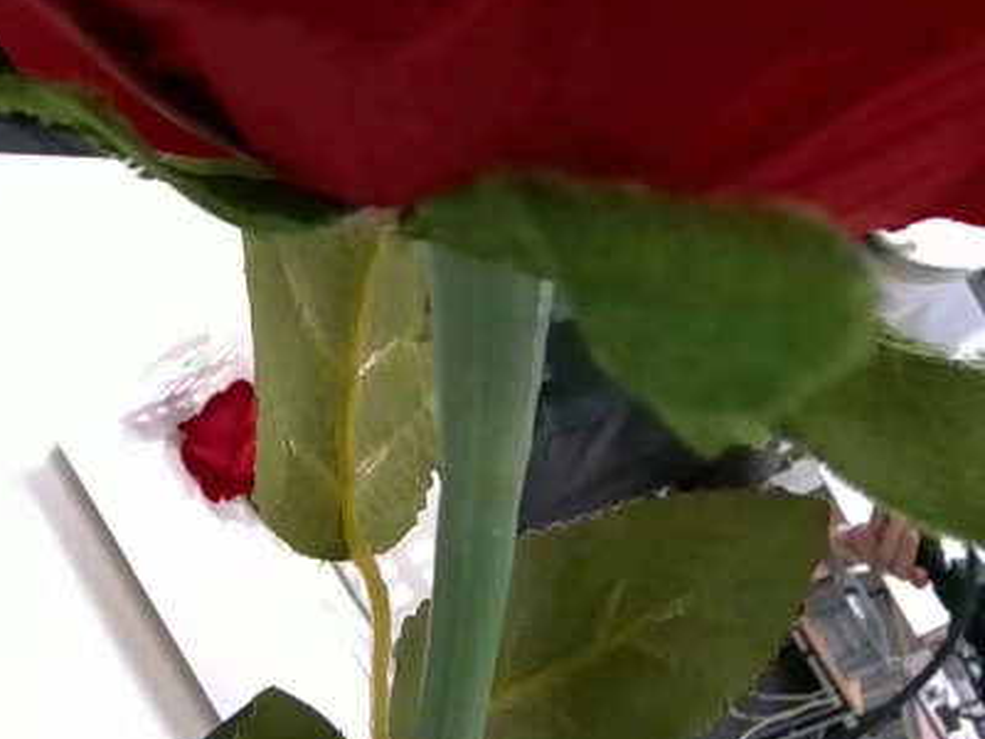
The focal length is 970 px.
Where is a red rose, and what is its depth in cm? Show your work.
Pixel: (220, 449)
Endpoints: (216, 395), (216, 501)
Apparent span = 501 - 395 = 106 px
Physical span ≈ 7.8 cm
Distance from the camera = focal length * physical span / apparent span = 970 * 7.8 / 106 = 71.4 cm
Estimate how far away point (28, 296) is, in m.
0.685
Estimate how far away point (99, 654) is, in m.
0.570
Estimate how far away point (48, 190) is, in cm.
77.1
